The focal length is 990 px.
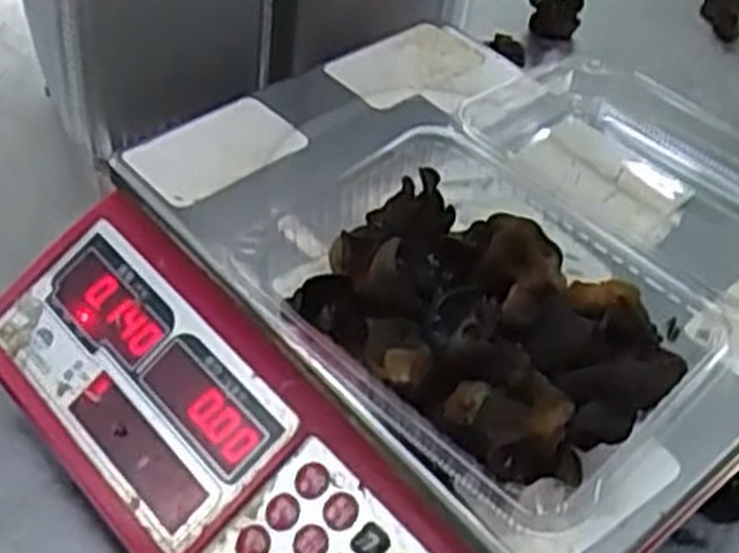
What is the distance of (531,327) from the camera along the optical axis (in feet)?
1.23

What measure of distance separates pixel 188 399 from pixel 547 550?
0.17 metres

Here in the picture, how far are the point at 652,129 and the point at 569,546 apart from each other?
0.24 m

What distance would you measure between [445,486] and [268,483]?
0.09 meters

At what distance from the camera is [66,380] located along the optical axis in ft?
1.52

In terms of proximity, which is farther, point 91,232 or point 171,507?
point 91,232

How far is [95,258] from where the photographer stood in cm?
48.6

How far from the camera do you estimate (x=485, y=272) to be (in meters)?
0.40

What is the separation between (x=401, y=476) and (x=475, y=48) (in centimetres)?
26.8

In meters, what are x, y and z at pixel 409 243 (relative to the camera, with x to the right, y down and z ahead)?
(0.016, -0.014, 0.400)

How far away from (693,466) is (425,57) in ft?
0.90

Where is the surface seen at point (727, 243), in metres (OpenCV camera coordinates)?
(0.172, -0.016, 0.469)

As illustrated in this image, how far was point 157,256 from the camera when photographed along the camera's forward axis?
0.47 metres

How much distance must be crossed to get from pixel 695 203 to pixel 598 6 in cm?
34.8

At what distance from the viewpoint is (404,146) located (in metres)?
0.45

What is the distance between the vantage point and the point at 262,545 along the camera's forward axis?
407 mm

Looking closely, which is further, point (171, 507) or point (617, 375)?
point (171, 507)

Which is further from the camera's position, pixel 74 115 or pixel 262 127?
pixel 74 115

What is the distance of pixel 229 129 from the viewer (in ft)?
1.61

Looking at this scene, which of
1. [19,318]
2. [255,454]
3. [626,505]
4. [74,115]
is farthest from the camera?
[74,115]

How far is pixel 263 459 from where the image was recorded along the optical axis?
420mm

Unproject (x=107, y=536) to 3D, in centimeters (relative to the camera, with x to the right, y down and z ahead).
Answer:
(-12.1, 12.0, 46.7)

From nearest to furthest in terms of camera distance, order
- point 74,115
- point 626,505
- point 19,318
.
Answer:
point 626,505 → point 19,318 → point 74,115
